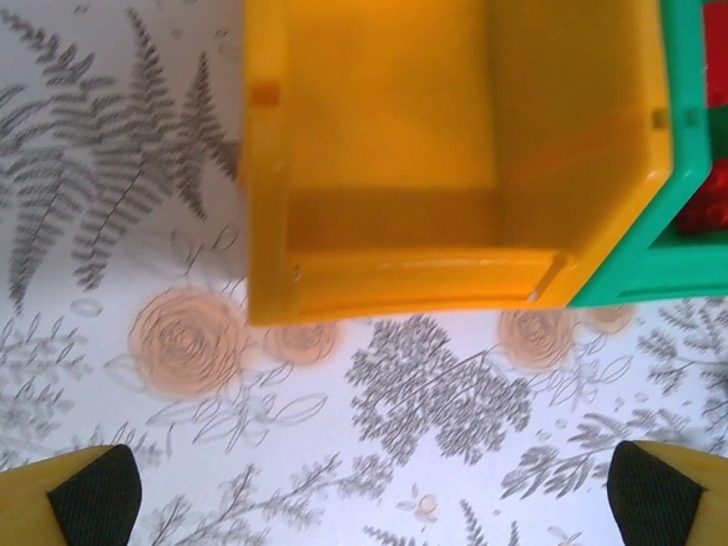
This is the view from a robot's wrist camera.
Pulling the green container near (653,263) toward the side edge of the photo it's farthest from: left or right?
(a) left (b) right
(a) left
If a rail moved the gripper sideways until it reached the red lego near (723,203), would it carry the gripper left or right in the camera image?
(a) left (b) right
(b) right
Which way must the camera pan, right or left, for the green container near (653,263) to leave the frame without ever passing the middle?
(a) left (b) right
(a) left
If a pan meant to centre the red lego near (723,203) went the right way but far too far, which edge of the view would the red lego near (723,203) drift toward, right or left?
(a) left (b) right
(a) left
